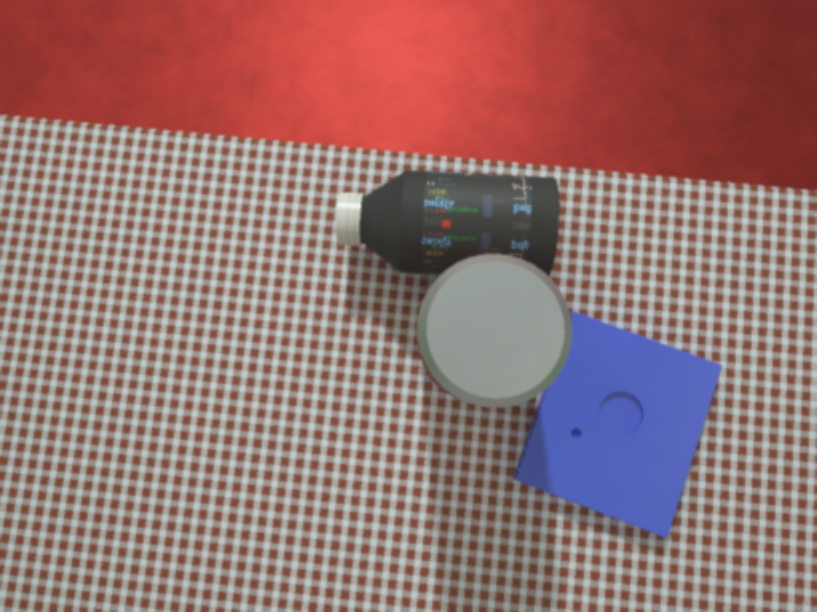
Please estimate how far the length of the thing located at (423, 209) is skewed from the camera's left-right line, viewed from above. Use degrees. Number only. 3
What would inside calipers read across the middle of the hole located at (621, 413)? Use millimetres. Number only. 26
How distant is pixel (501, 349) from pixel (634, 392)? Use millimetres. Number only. 144
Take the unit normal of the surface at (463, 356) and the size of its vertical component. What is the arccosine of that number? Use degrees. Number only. 0
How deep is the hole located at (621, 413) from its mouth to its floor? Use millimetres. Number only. 3
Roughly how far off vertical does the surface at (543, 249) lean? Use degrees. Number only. 54
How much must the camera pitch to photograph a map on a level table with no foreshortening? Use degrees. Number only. 7
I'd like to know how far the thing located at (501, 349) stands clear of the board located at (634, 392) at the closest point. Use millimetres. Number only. 15
